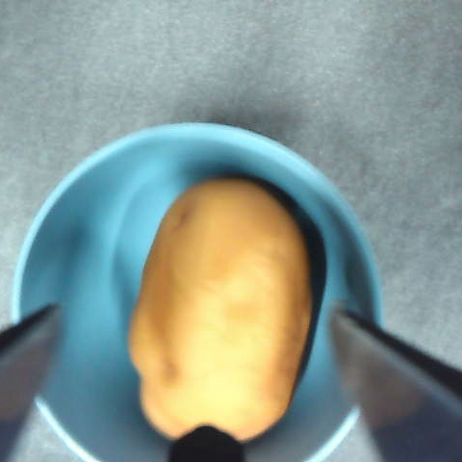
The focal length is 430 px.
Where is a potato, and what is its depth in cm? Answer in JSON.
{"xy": [222, 308], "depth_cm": 13.4}
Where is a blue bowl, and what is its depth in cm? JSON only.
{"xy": [78, 289], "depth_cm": 17.7}
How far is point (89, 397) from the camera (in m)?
0.16
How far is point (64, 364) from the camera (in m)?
0.16
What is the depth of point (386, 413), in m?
0.10
